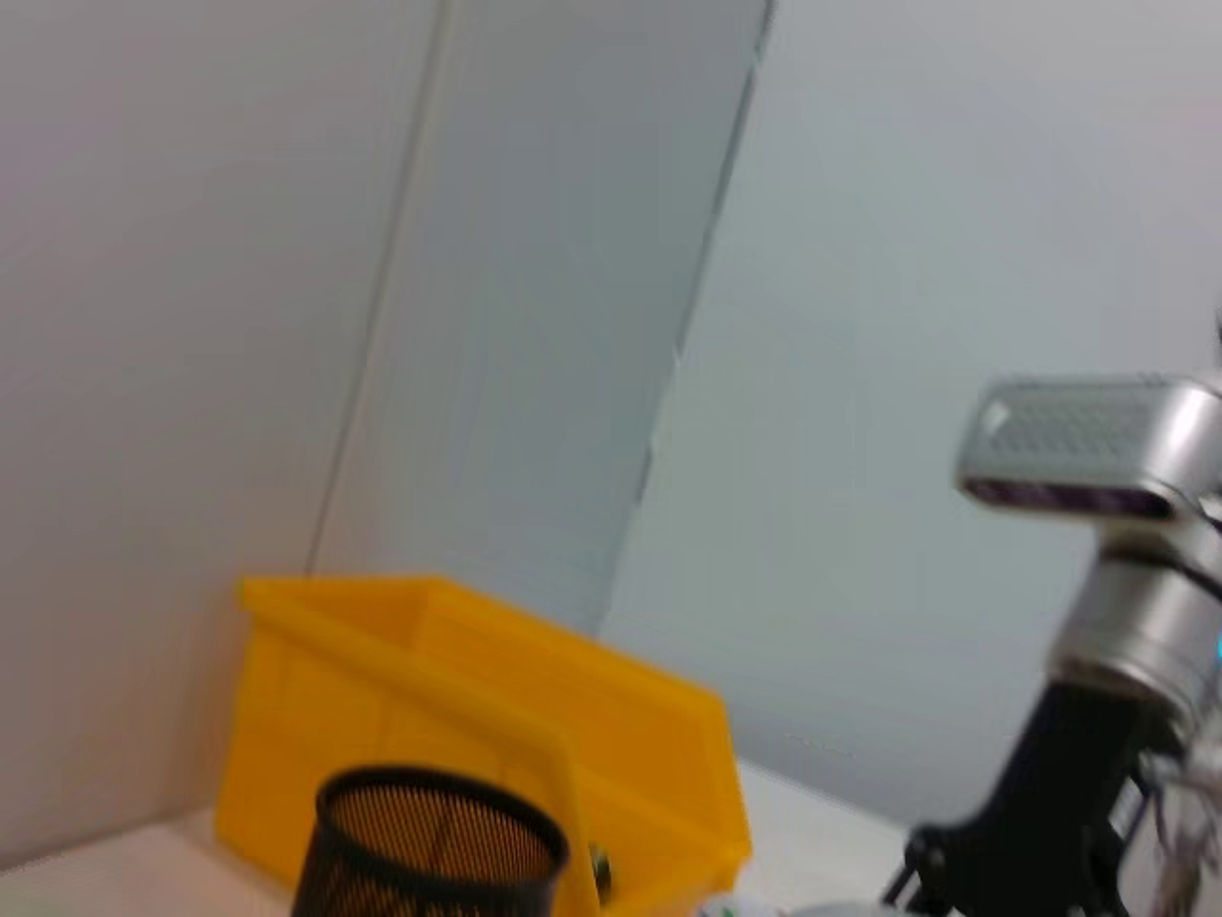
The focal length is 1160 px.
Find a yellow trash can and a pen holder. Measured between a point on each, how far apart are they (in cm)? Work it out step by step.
Yellow trash can: pixel (478, 707), depth ~ 45.3 cm
Pen holder: pixel (430, 849), depth ~ 40.9 cm
Offset across the image ~ 4.1 cm
Depth offset = 45.3 - 40.9 = 4.4 cm
Distance = sqrt(offset across the image**2 + depth offset**2) = sqrt(4.1**2 + 4.4**2) = 6.0 cm
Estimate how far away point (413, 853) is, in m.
0.41
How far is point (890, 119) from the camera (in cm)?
89.4
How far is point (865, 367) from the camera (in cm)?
90.2
